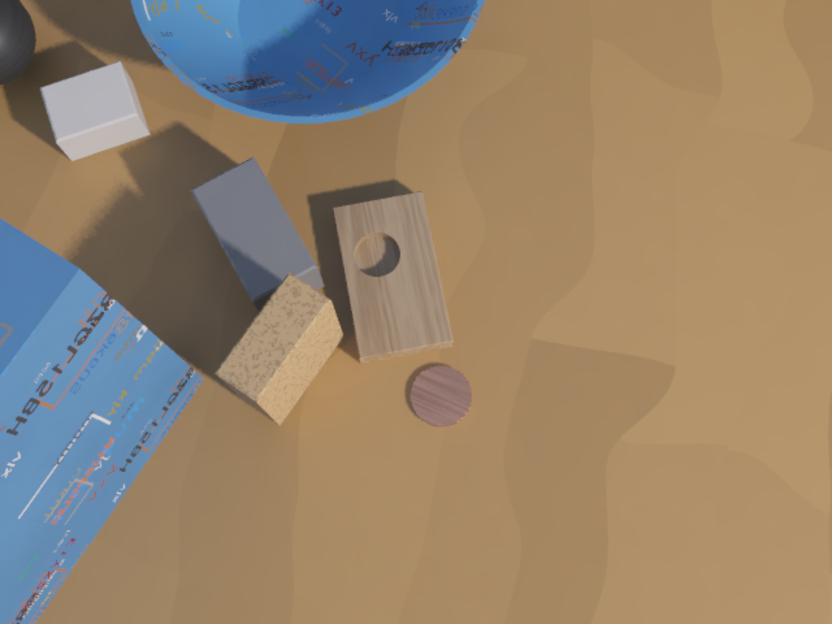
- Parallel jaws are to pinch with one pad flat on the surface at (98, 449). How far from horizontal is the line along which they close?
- About 0 deg.
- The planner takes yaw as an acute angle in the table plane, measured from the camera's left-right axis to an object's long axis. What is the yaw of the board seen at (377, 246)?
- About 79 deg.
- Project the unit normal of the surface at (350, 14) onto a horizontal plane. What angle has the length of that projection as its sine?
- About 0 deg.
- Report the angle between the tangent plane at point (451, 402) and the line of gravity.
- About 90 deg.
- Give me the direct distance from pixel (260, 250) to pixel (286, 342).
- About 5 centimetres.
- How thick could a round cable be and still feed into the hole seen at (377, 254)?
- About 2 centimetres.
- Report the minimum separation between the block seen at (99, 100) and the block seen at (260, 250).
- About 4 centimetres.
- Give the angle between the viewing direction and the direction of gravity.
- About 14 deg.
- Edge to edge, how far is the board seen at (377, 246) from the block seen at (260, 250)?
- About 1 centimetre.
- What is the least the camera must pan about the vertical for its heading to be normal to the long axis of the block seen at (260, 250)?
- About 60 deg.
